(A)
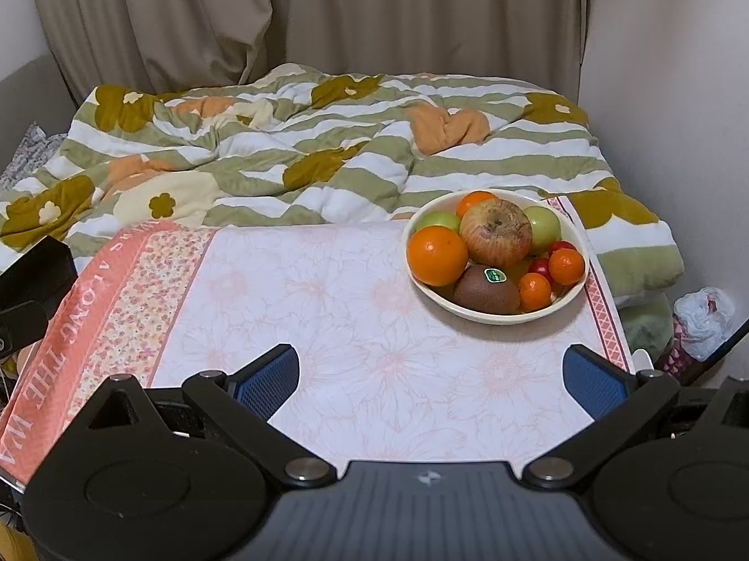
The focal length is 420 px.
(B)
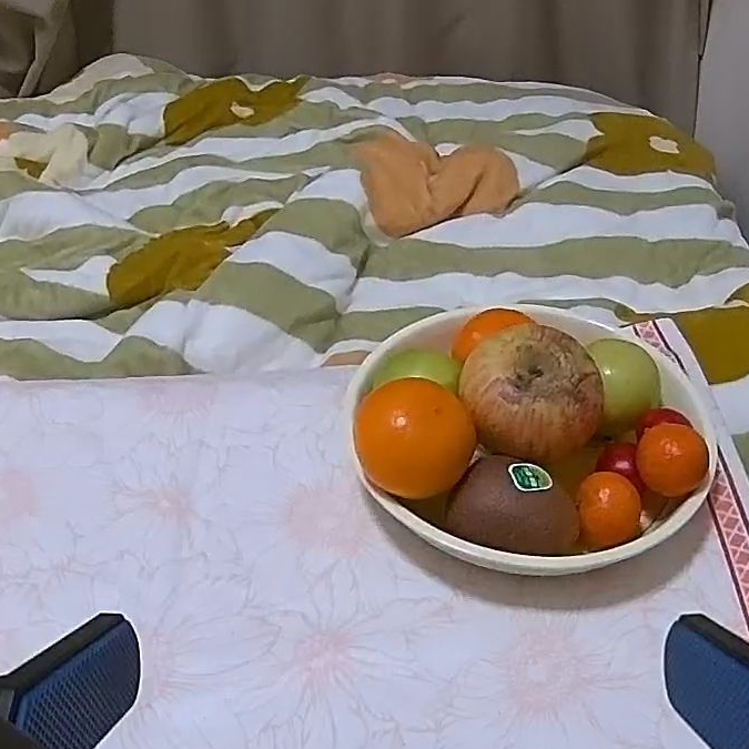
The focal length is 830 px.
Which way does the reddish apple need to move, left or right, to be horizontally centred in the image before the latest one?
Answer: left
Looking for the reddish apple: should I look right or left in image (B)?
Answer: right
